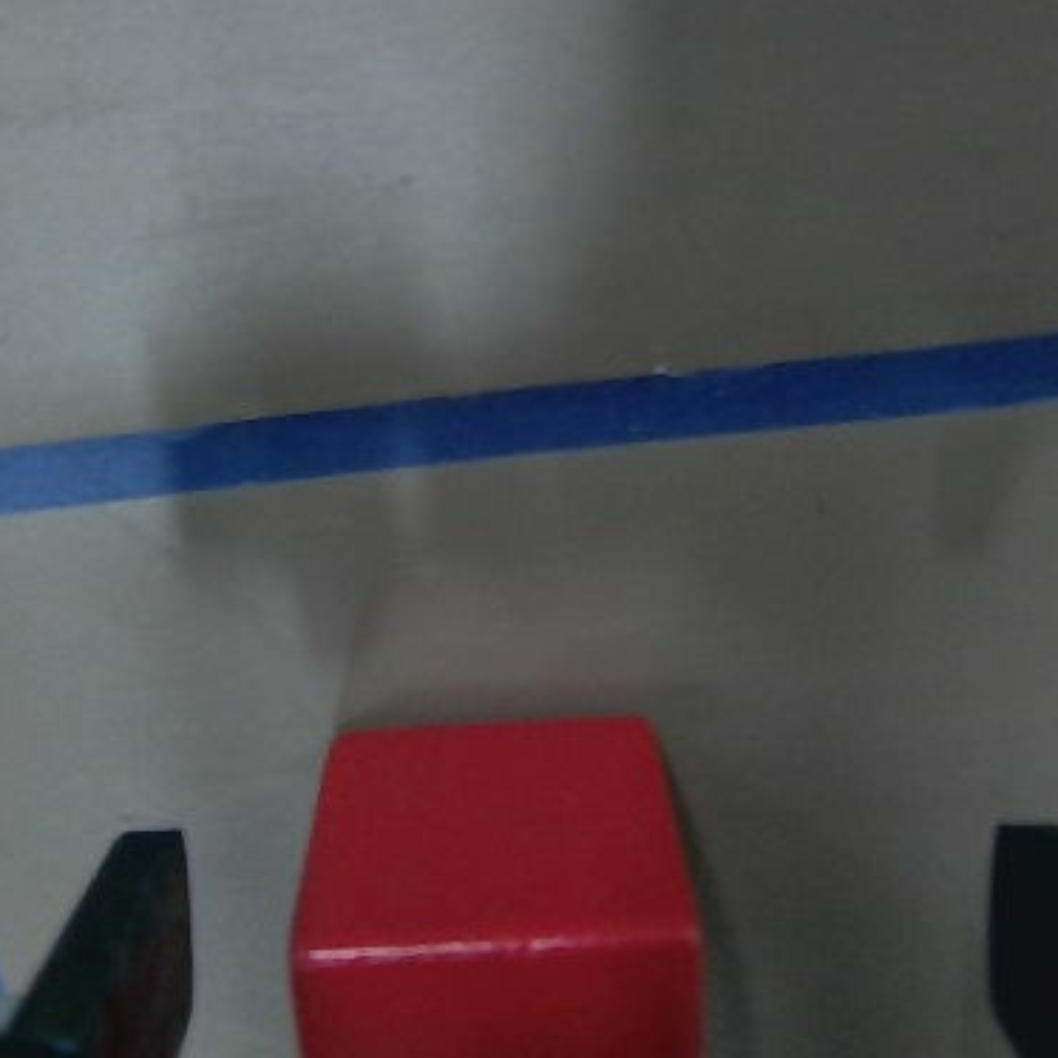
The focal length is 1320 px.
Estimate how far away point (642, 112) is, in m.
0.17
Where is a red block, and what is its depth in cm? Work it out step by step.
Pixel: (494, 909)
Edges: (302, 887), (690, 887)
Size in pixels = 690 − 302 = 388 px
Physical size ≈ 4.9 cm
Distance from the camera = focal length × physical size / size in pixels = 1320 × 4.9 / 388 = 16.7 cm
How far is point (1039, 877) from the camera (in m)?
0.13
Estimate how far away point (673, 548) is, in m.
0.19
